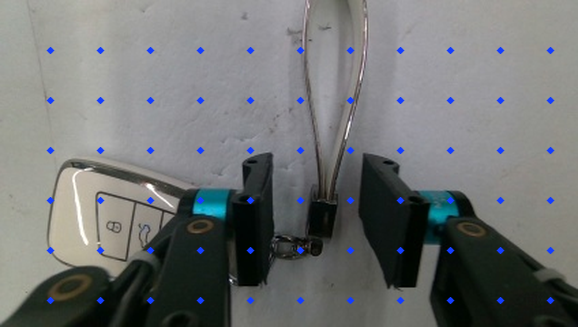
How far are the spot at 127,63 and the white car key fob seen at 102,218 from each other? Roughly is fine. 6 cm
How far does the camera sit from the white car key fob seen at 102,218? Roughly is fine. 10 cm
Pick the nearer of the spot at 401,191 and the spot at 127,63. the spot at 401,191
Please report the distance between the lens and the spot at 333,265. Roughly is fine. 12 cm
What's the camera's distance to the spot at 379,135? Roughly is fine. 11 cm
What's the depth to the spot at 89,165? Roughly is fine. 10 cm
